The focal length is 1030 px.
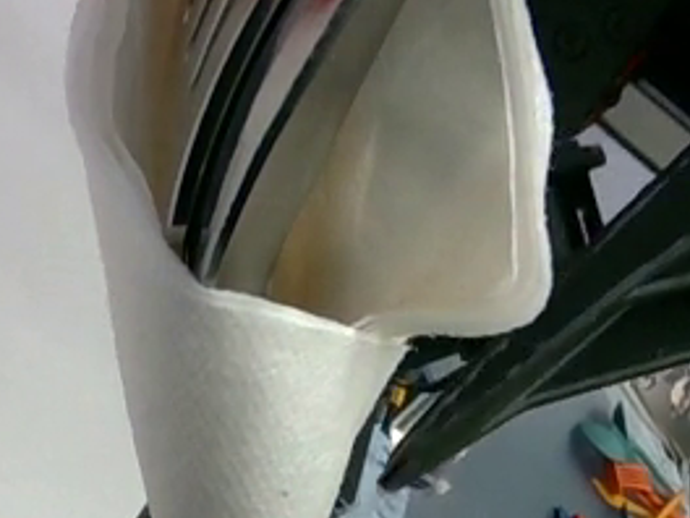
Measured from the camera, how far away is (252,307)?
8.5 centimetres

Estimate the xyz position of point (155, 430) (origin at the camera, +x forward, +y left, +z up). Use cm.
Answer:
(9.2, 1.7, -1.6)

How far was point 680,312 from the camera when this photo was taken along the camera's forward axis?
0.172 m

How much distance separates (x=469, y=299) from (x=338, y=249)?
0.49 inches

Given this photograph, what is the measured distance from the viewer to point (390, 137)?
0.092 meters

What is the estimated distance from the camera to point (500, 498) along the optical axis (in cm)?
64.9

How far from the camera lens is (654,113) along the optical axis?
18.5 cm

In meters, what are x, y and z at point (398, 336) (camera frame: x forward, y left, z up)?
(0.094, -0.005, -0.007)

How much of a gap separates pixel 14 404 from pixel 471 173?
29.2cm

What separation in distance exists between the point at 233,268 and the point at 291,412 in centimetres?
1.4

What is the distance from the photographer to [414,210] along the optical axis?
3.64 inches

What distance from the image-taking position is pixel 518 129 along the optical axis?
0.294 feet

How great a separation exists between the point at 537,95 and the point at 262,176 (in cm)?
2.4

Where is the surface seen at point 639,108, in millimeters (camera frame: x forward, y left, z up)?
(187, -50, 25)

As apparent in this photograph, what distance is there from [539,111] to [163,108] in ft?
0.104

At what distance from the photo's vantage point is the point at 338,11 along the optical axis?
3.30 inches

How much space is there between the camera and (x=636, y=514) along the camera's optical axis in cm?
81.2
